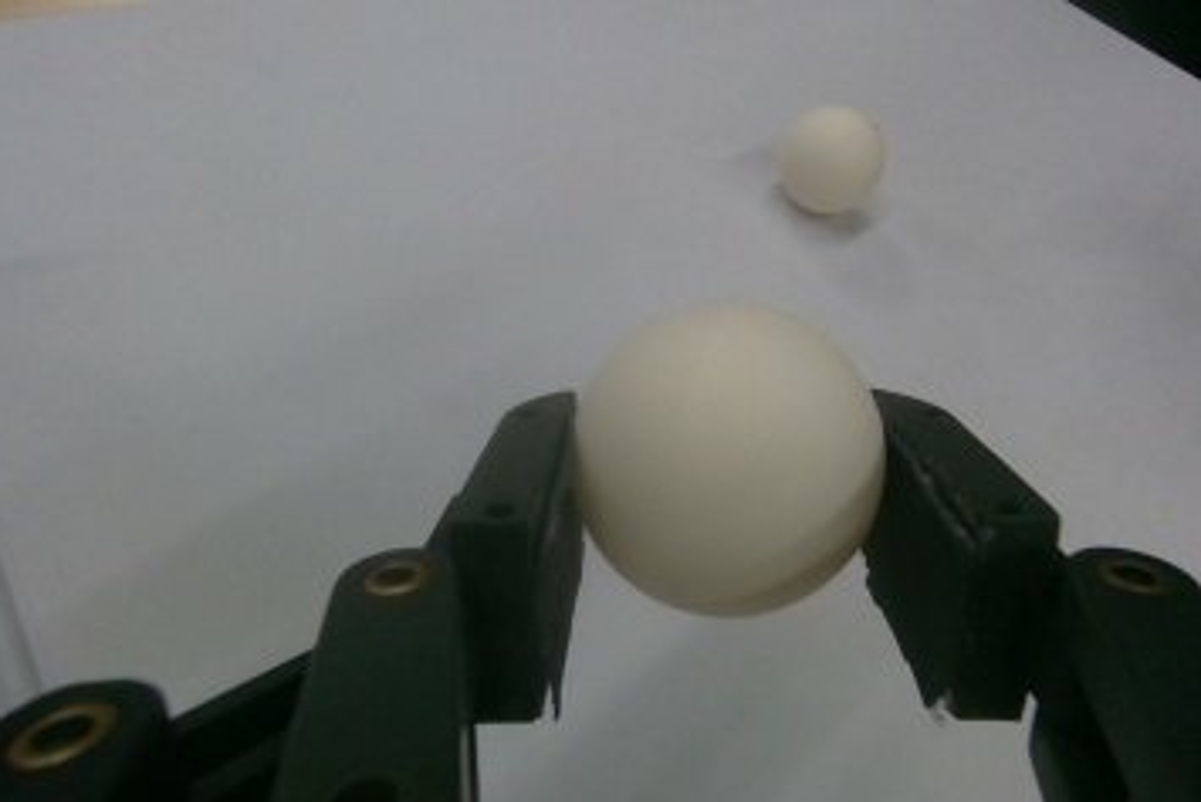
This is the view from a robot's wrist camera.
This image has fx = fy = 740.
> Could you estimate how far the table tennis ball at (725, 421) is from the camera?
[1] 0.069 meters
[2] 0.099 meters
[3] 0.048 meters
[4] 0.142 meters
1
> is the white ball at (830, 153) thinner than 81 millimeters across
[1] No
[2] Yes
2
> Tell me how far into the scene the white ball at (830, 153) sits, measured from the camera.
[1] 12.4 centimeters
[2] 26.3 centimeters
2
